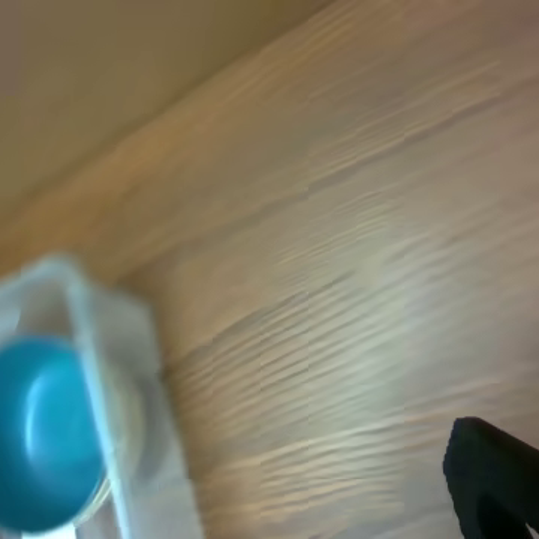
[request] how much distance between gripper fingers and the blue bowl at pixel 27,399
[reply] 448 millimeters
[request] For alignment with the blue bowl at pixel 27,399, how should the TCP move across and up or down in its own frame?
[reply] 186 millimeters to the left; 254 millimeters down
